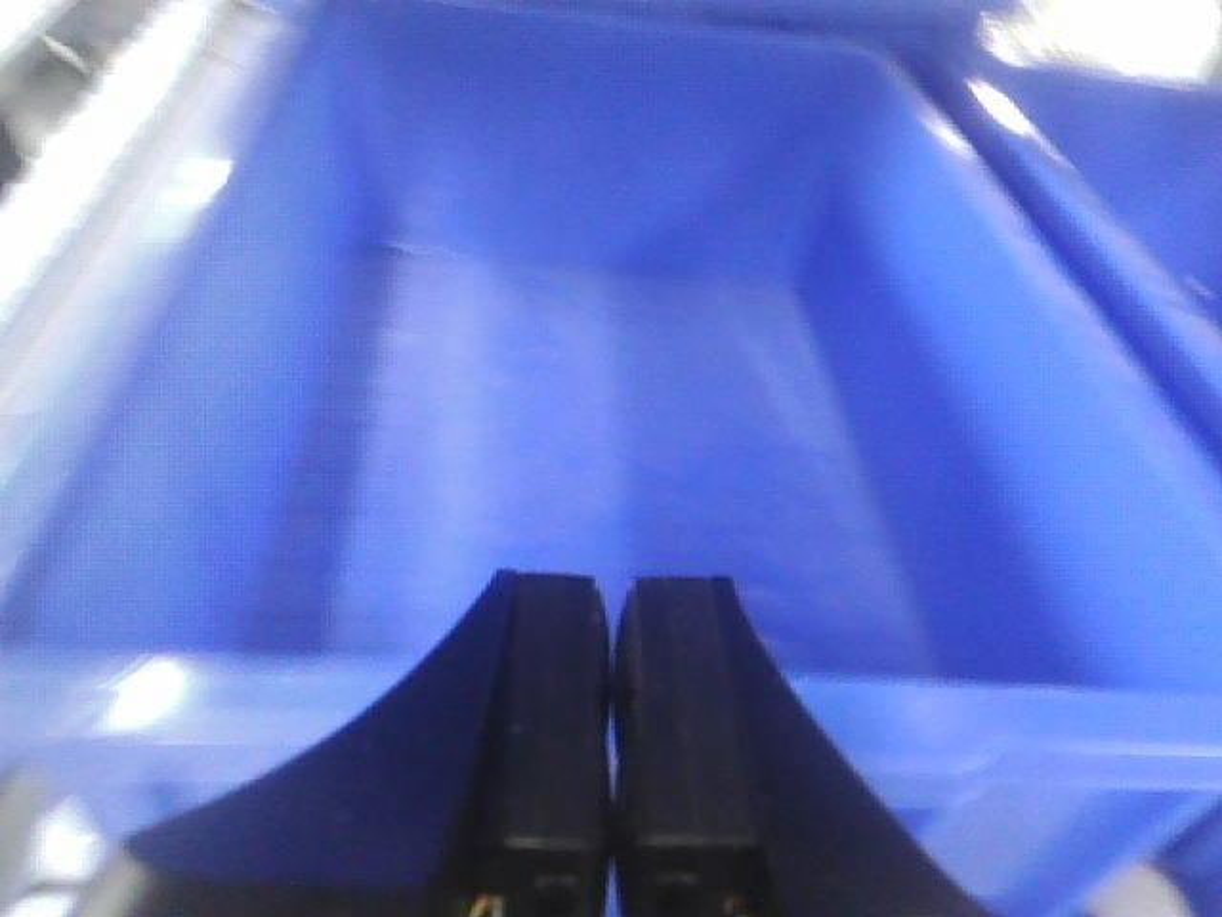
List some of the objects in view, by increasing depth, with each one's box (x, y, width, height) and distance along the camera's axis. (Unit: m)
blue plastic bin: [0, 0, 1222, 915], 0.618 m
blue plastic bin: [941, 59, 281, 856], 0.651 m

